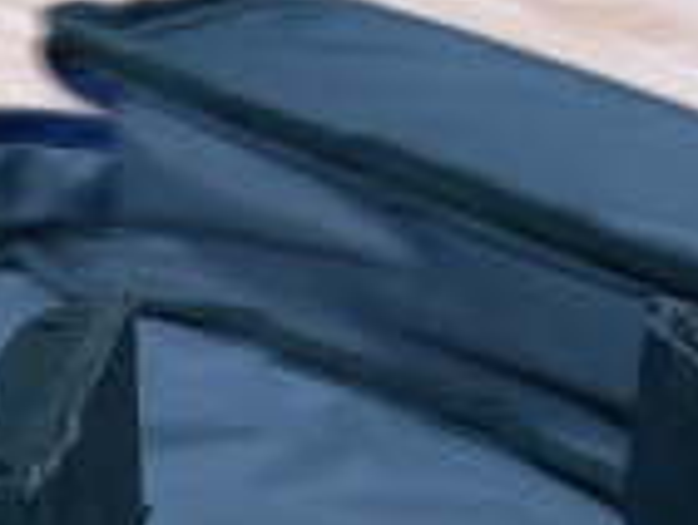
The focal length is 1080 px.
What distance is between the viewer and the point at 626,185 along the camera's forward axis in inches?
7.85

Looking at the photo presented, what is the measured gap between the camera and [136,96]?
0.221 m

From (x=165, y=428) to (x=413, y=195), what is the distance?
0.063 meters

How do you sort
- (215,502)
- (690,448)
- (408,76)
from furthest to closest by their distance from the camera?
(408,76) → (215,502) → (690,448)

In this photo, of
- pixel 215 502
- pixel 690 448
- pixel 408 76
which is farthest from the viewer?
pixel 408 76

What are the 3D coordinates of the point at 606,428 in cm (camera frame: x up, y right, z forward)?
(-3.0, 4.5, 19.1)

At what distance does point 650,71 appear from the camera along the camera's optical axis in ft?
0.959

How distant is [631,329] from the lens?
18.3cm

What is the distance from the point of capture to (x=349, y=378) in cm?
20.5

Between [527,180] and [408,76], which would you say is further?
[408,76]

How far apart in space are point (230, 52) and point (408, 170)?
0.063 m

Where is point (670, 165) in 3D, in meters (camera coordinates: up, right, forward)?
(0.018, 0.061, 0.211)

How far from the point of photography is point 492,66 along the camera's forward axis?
0.824 feet

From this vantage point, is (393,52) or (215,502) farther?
(393,52)

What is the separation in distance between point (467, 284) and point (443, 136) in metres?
0.030

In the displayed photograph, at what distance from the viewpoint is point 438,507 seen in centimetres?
18.7

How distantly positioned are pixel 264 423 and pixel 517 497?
0.048m

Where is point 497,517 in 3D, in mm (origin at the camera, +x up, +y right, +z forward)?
(-44, 26, 185)

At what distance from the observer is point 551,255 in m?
0.187

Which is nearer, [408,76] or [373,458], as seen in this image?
[373,458]

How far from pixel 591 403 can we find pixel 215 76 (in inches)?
3.86

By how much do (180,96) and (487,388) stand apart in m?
0.083

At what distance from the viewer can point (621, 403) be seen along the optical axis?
0.187 meters
